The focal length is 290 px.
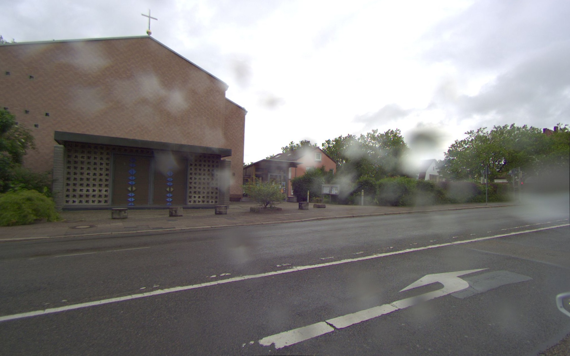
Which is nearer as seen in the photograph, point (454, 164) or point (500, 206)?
point (500, 206)

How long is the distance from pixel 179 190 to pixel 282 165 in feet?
39.8

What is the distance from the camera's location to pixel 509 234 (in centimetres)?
837

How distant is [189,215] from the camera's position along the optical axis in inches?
519

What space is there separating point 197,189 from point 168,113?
6733 millimetres

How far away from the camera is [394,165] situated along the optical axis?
46.6 m

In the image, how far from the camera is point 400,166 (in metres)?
46.4

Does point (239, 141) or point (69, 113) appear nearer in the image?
point (69, 113)

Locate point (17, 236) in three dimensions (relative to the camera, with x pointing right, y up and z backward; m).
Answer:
(-7.68, -1.53, -8.32)

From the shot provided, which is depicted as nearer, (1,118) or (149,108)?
(1,118)

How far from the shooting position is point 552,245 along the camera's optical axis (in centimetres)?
700

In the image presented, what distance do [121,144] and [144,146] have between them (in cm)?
125

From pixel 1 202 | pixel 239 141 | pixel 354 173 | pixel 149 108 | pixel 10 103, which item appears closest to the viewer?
pixel 1 202

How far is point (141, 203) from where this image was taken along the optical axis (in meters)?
18.0

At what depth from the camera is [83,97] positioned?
64.3ft

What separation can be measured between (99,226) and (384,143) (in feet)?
199

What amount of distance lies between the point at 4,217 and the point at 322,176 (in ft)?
84.0

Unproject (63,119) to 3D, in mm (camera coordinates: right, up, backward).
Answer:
(-14521, 3816, -18981)

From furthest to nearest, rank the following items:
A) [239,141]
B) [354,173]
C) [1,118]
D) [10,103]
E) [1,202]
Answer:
1. [354,173]
2. [239,141]
3. [10,103]
4. [1,118]
5. [1,202]

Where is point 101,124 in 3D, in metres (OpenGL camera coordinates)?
(-12.78, 3.67, -20.13)

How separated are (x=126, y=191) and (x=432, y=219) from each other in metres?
16.9

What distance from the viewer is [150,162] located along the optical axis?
18.6 metres

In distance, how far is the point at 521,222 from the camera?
1079cm
